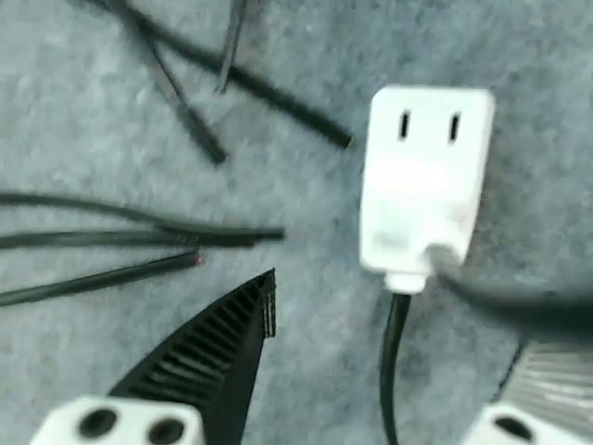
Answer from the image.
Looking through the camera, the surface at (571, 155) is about 117 millimeters away.
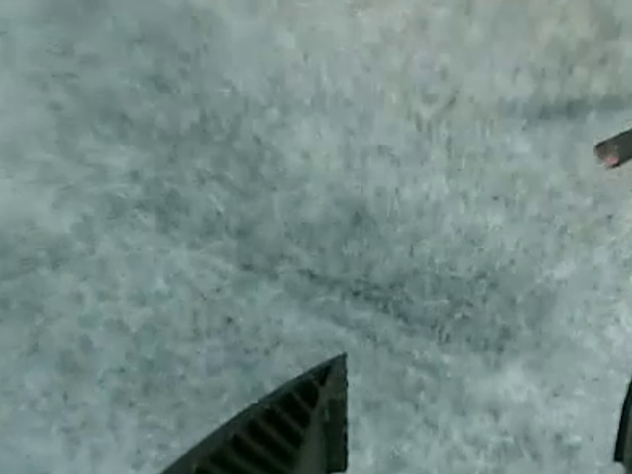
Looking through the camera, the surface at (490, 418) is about 141 millimeters away.
